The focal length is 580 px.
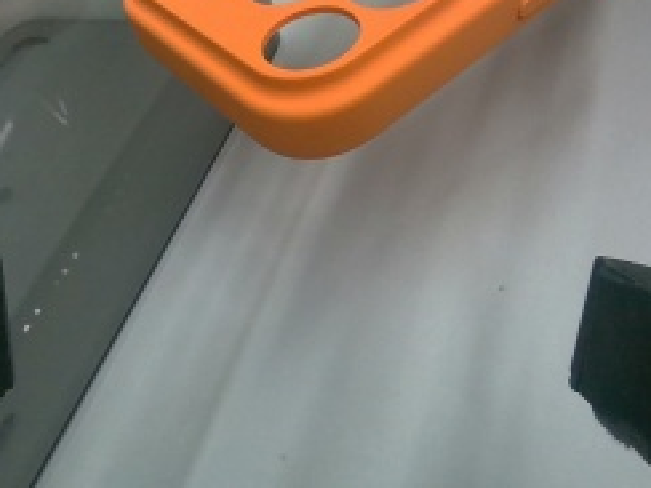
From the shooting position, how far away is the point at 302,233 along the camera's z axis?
18.7 centimetres

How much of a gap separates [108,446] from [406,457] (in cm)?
8.1

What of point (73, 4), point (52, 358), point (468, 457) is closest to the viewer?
point (468, 457)

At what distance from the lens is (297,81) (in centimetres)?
10.1

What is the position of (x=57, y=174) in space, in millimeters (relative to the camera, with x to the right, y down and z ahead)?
(-108, -28, 220)

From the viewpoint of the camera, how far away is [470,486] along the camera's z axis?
0.141m

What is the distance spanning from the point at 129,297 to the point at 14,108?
0.133 metres

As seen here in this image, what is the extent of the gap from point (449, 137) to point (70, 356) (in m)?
0.142

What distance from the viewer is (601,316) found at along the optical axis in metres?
0.079

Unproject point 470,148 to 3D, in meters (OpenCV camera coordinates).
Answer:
(0.046, -0.031, 0.196)

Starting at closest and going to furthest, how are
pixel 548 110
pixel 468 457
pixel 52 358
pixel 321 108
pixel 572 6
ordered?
1. pixel 321 108
2. pixel 468 457
3. pixel 52 358
4. pixel 548 110
5. pixel 572 6

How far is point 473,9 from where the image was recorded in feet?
0.350

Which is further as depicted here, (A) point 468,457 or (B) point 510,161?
(B) point 510,161

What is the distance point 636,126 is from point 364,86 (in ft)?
0.414

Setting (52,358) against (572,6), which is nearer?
(52,358)

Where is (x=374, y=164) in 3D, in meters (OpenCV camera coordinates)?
(0.016, -0.027, 0.198)

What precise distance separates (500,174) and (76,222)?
14.6 cm

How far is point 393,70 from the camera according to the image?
0.335ft

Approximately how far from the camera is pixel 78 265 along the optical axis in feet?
0.628

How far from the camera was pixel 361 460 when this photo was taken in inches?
5.77

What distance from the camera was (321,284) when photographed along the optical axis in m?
0.176

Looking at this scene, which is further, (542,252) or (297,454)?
(542,252)

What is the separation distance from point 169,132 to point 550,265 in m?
0.143
